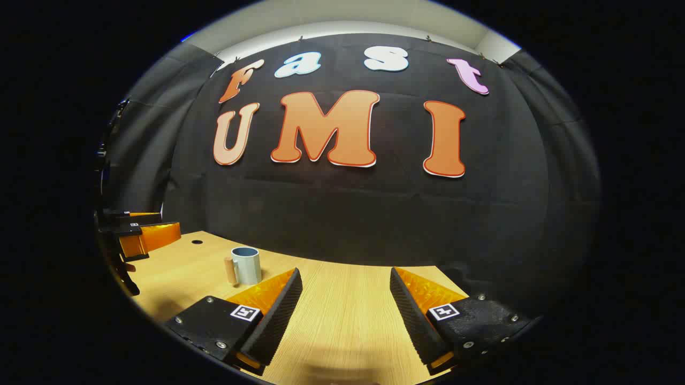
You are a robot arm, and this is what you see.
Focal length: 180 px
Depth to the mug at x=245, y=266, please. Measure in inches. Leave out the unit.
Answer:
13.9
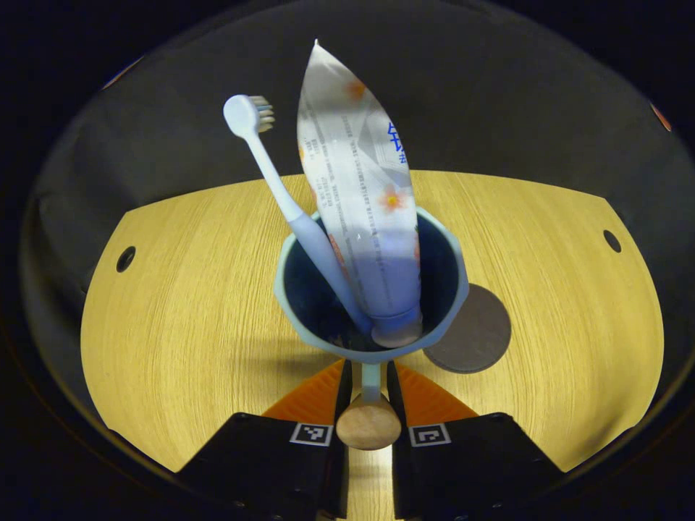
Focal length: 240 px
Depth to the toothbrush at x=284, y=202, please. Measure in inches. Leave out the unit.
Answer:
3.7
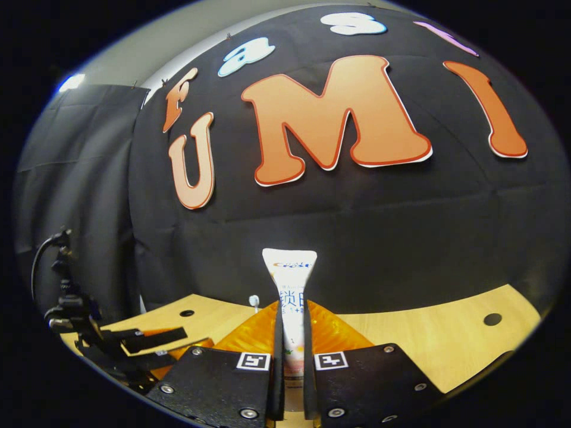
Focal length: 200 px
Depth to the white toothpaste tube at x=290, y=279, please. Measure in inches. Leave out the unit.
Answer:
5.8
